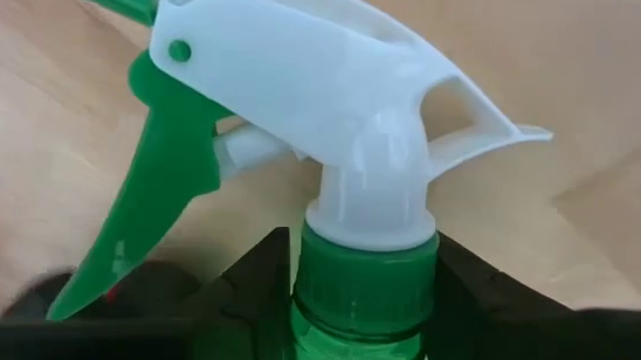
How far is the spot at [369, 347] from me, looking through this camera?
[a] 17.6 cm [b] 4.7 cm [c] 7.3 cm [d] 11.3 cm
[c]
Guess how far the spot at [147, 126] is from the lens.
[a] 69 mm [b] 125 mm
[a]
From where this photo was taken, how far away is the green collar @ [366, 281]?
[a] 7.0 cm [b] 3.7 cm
[a]
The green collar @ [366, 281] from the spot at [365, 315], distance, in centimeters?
0.7 cm
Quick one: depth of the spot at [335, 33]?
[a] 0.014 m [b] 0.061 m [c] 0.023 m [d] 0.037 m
[b]
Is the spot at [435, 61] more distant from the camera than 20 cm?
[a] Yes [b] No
[b]
